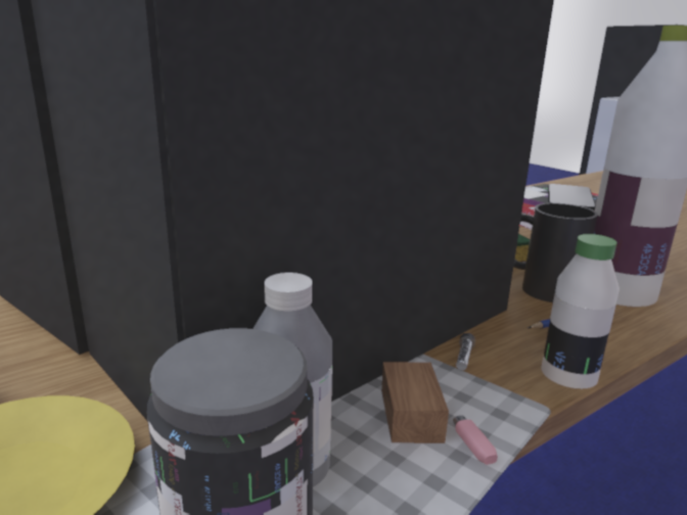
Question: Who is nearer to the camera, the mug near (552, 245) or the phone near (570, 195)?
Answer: Measured from the camera, the closer of the mug near (552, 245) and the phone near (570, 195) is the mug.

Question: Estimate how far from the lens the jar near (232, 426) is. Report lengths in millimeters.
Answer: In this image, the depth of the jar near (232, 426) is roughly 243 millimetres.

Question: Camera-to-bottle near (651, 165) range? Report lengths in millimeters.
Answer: The distance from the camera to the bottle near (651, 165) comes out to 604 millimetres.

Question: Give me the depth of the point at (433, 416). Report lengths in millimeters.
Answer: Seen from the camera, the point at (433, 416) lies at a depth of 411 millimetres.

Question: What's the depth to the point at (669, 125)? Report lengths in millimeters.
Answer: Looking through the camera, the point at (669, 125) is about 586 millimetres away.

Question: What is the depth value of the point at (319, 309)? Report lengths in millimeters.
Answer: The point at (319, 309) lies at roughly 420 millimetres from the camera.

